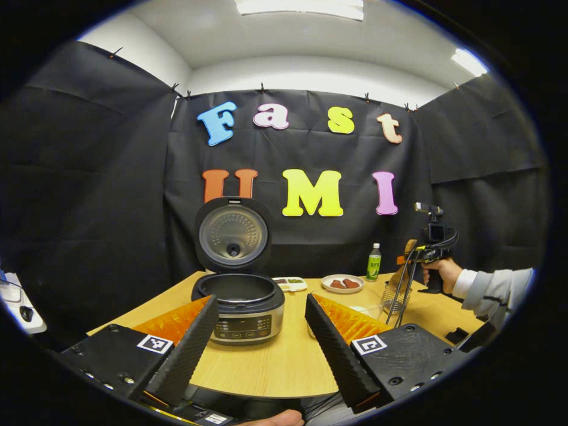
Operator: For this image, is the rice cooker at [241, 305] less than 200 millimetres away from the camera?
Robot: no
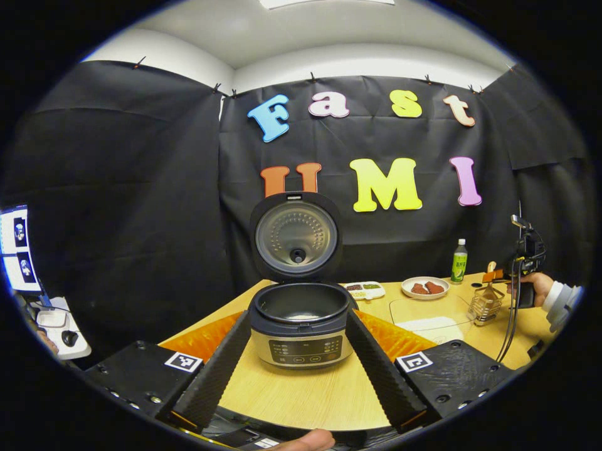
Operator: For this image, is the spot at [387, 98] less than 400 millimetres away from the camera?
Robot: no
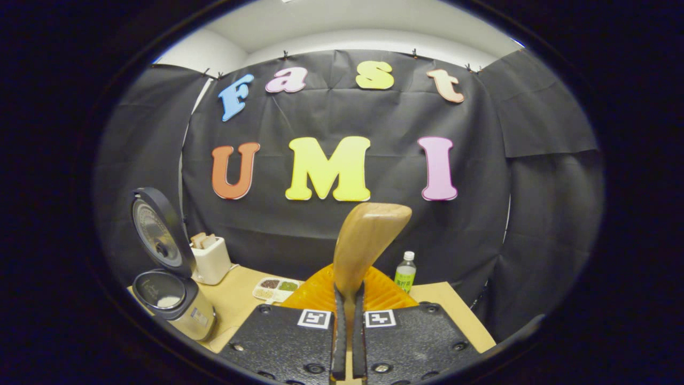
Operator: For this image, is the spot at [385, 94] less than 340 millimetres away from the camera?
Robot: no
